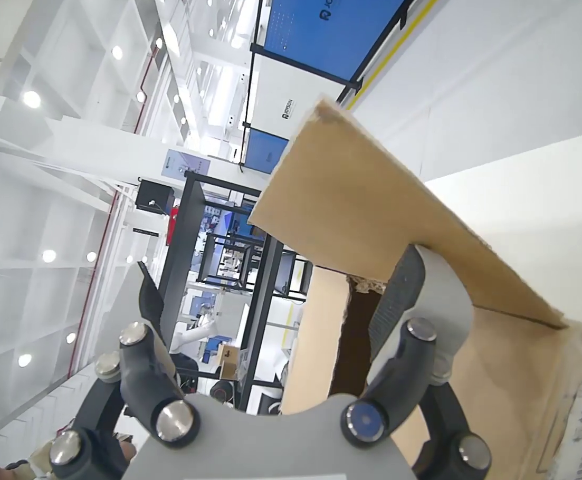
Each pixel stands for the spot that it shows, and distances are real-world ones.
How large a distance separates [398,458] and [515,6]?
1.744m

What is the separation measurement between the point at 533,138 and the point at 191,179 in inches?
46.73

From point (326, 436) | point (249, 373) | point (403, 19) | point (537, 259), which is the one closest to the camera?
point (326, 436)

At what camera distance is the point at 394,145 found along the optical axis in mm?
1771

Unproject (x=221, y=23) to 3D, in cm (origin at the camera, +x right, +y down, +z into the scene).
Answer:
(-138.7, -425.3, 471.3)

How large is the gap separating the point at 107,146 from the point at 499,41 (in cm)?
391.7

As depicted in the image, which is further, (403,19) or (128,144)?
(128,144)

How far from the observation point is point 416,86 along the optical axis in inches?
65.86

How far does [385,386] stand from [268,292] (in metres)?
0.782

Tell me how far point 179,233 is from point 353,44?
246.5 centimetres

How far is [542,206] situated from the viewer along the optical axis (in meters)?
0.248

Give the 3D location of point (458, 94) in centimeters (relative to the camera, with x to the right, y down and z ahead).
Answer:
(86.3, -74.2, 127.6)

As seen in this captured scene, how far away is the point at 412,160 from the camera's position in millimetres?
1533

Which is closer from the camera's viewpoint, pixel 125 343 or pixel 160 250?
pixel 125 343

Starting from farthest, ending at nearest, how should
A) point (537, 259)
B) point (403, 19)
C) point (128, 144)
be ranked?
point (128, 144)
point (403, 19)
point (537, 259)

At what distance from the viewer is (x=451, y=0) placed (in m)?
1.475

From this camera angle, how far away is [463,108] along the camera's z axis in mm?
1225

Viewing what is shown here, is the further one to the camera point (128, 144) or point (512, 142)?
point (128, 144)

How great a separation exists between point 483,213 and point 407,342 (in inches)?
12.68

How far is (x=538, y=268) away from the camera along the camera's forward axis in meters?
0.240

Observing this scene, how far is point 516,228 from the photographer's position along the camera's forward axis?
270 mm

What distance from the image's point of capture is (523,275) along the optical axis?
25.2 cm

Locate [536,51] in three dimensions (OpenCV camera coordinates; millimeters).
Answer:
(946, -719, 890)
